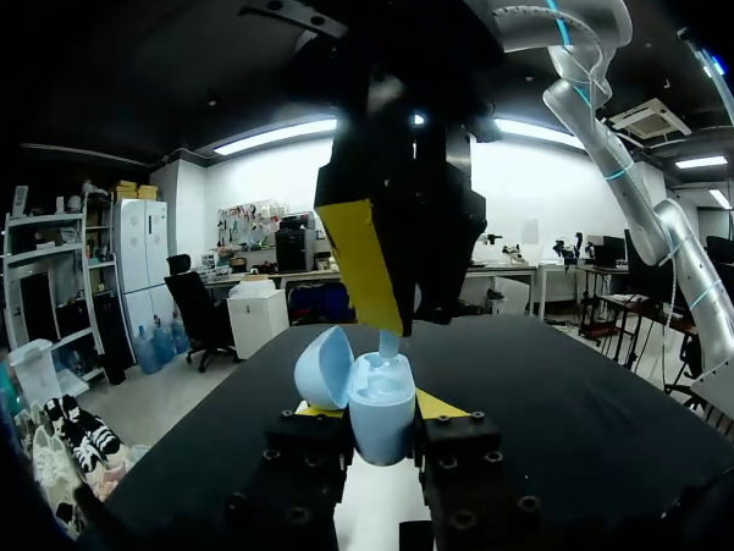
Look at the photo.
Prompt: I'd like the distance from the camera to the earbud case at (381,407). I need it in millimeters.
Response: It's roughly 80 millimeters from the lens.

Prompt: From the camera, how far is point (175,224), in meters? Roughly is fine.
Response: Roughly 2.74 meters from the viewpoint.

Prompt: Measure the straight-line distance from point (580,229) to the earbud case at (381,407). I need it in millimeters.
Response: Roughly 4048 millimeters in a straight line.

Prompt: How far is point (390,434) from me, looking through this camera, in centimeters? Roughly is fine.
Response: 8 centimeters or so.

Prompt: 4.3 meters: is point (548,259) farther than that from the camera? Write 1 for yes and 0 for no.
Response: 0

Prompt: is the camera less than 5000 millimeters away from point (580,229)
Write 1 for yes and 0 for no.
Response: 1

